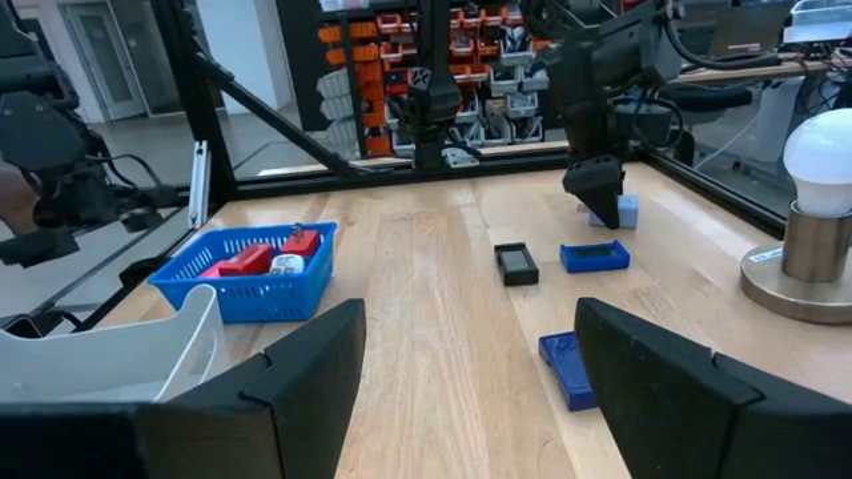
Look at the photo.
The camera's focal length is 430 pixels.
(1) To line the gripper up with the blue block located at 557,345 along the image's horizontal axis, should it move left or right?
A) left B) right
Solution: B) right
(2) Which way along the left-right axis of the frame is the red block located at 302,241 from the hand?
A) right B) left
Solution: B) left
(3) On the screen, to get to the red block located at 302,241, which vertical direction does the blue block located at 557,345 need to take?
A) up B) down
Solution: A) up
